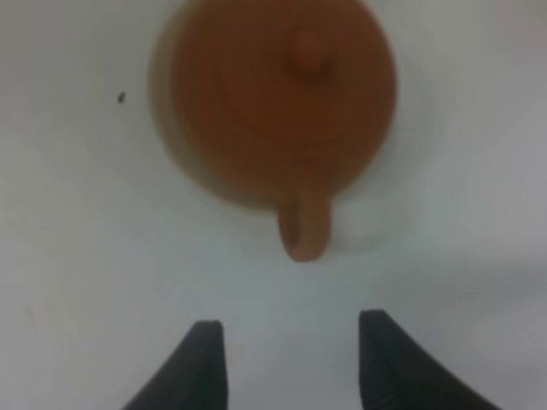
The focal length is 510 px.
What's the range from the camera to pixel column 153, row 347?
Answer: 22.2 cm
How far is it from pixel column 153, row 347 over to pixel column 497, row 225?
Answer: 17.5 cm
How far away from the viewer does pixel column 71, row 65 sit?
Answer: 21.9 cm
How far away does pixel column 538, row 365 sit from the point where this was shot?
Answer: 26.2 cm
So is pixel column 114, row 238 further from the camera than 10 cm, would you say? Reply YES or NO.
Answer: YES
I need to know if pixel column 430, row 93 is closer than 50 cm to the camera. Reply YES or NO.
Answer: YES
